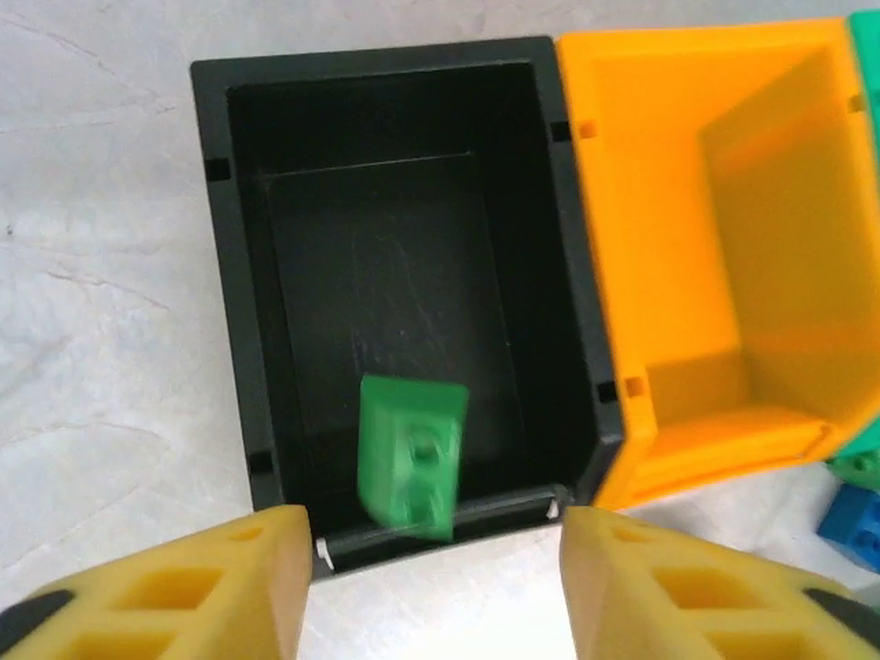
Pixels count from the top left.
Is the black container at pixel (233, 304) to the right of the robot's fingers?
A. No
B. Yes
A
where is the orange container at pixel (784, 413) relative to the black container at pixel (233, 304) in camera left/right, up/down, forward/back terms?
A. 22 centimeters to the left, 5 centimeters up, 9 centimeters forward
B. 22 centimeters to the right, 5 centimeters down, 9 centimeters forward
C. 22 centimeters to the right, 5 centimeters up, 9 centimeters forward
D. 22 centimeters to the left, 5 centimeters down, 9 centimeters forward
B
